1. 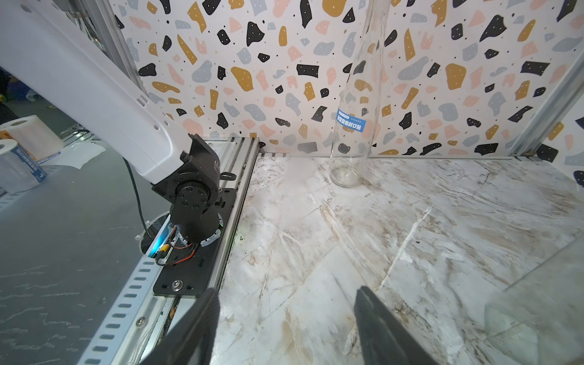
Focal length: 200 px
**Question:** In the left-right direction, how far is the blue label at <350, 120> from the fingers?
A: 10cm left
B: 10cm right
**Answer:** B

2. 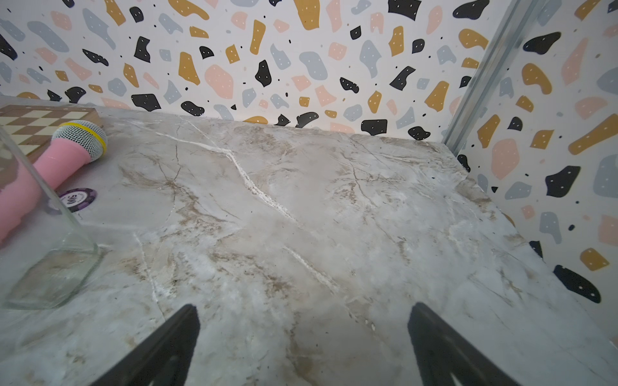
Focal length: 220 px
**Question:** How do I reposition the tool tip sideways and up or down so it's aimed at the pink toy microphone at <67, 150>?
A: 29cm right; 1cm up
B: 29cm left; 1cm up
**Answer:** B

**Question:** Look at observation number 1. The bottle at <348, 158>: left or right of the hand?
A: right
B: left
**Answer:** A

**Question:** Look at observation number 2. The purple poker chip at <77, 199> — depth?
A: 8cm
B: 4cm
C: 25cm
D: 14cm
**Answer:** C

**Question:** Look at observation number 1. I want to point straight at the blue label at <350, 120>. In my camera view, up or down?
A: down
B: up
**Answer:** B

